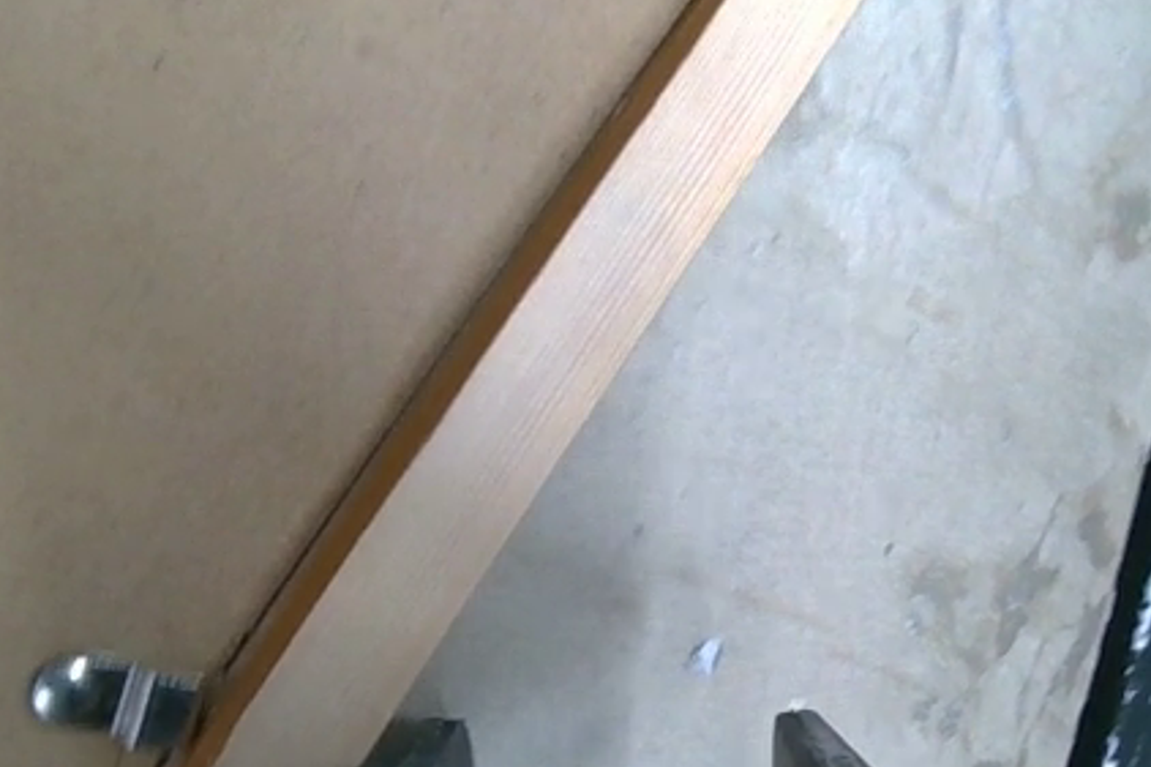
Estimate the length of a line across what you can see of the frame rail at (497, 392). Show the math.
Real size ≈ 1.8 cm
Endpoints: (442, 354), (567, 441)
Size in the image = √((567 − 442)² + (441 − 354)²) = 152 px
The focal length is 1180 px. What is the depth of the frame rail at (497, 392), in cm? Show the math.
Distance = focal length × real size ÷ size in the image = 1180 × 1.8 ÷ 152 = 14.0 cm
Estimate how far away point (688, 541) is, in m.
0.166
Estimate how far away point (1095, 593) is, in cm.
22.5
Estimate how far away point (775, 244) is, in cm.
16.1
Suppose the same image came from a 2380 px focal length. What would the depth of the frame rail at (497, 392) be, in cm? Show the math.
Distance = focal length × real size ÷ size in the image = 2380 × 1.8 ÷ 152 = 28.2 cm
